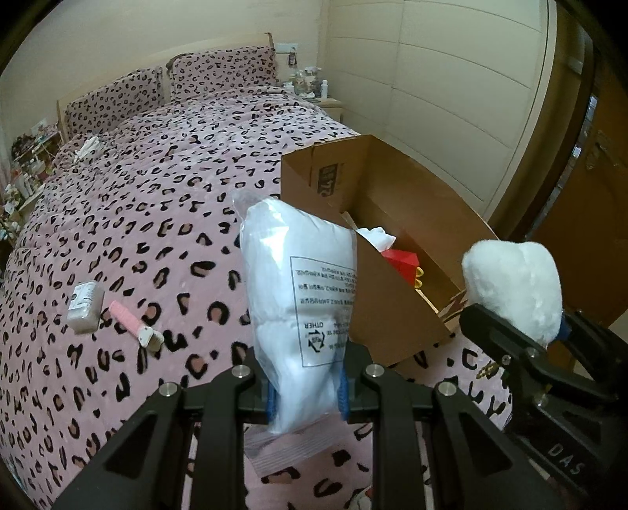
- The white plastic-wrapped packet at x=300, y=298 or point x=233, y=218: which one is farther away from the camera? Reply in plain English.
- Ranking the white plastic-wrapped packet at x=300, y=298 and point x=233, y=218 by depth, the farther comes out as point x=233, y=218.
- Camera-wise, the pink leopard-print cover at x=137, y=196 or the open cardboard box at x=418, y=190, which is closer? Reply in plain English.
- Of the pink leopard-print cover at x=137, y=196 and the open cardboard box at x=418, y=190, the lower depth value goes to the open cardboard box.
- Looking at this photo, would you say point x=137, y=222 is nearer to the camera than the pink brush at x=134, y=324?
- No.
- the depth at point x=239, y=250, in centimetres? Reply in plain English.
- Point x=239, y=250 is at a depth of 36.3cm.
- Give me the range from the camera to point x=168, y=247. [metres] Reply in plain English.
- In camera coordinates, point x=168, y=247 has a depth of 0.365m.
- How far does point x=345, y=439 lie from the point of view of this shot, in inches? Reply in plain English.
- Relative to the camera, point x=345, y=439 sits at a depth of 8.7in.
